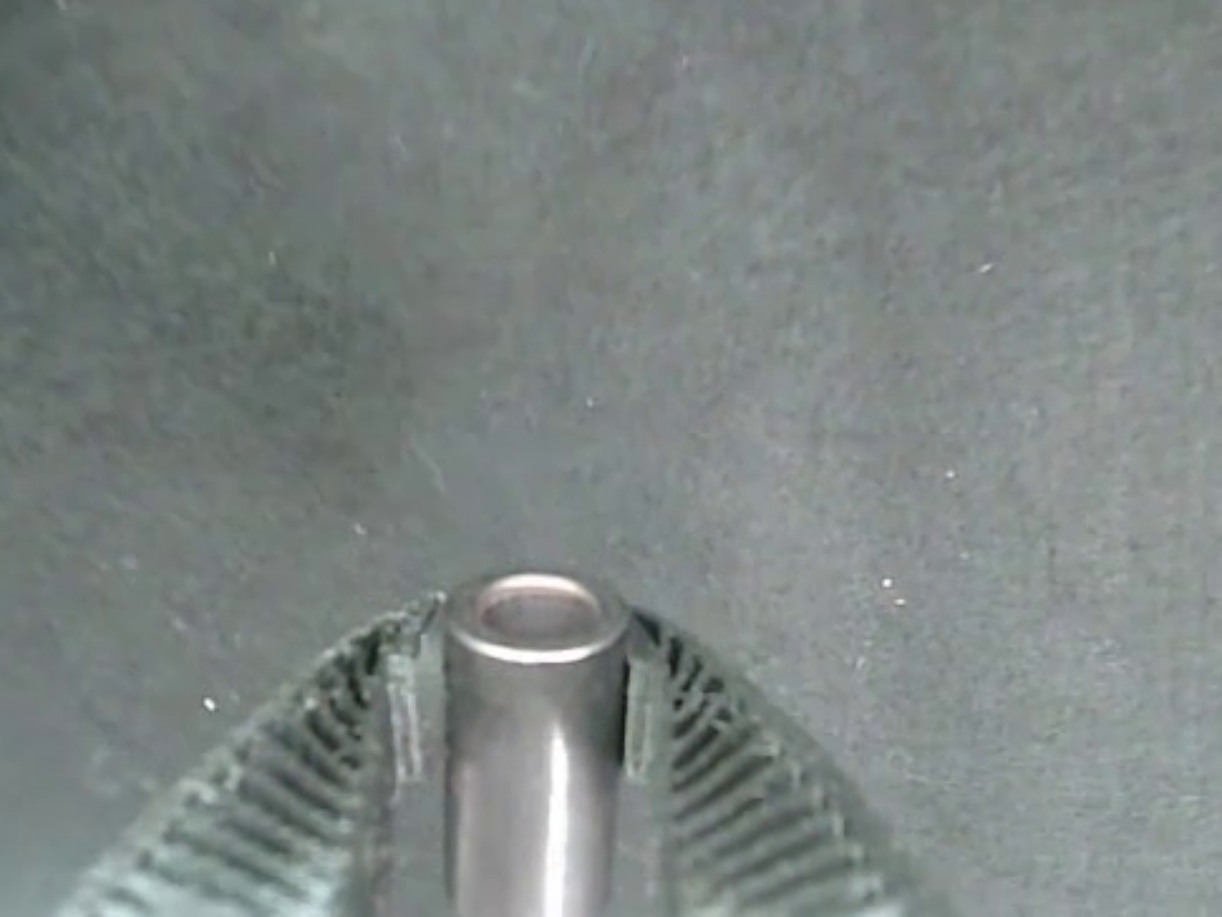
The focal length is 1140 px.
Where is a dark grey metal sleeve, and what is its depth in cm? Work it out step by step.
Pixel: (532, 804)
Endpoints: (448, 756), (622, 765)
Span in pixels = sqrt((622 - 448)^2 + (765 - 756)^2) = 174 px
Real span: about 1.9 cm
Depth = focal length * real span / span in pixels = 1140 * 1.9 / 174 = 12.4 cm
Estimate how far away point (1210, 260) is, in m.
0.168
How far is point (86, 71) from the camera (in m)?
0.163
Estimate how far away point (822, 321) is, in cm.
17.1
